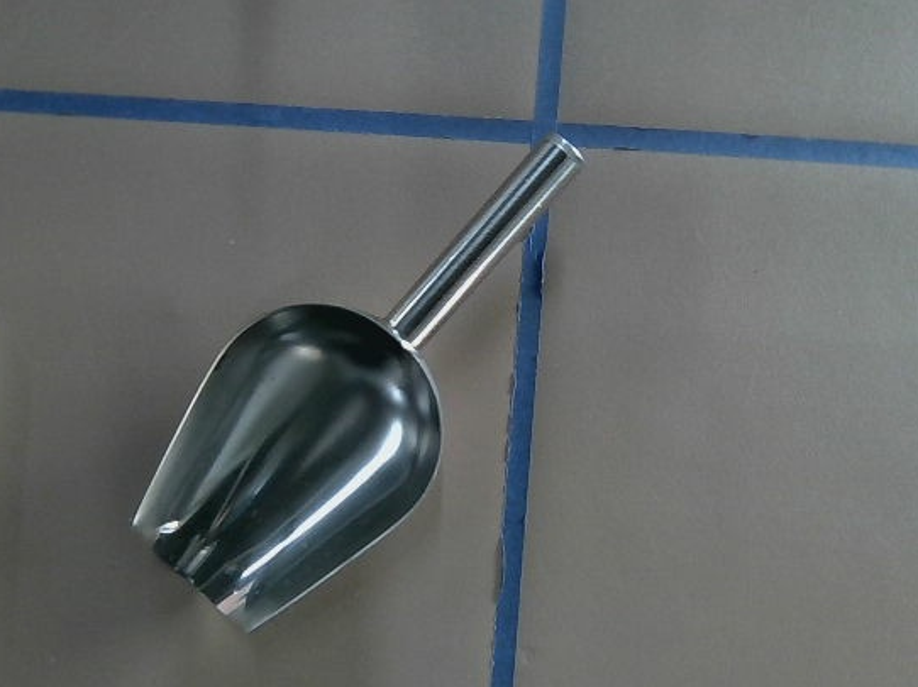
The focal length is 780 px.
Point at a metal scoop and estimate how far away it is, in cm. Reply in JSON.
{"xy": [307, 456], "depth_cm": 31.9}
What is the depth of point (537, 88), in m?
0.34
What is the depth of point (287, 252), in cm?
34.5
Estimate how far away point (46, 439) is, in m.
0.35
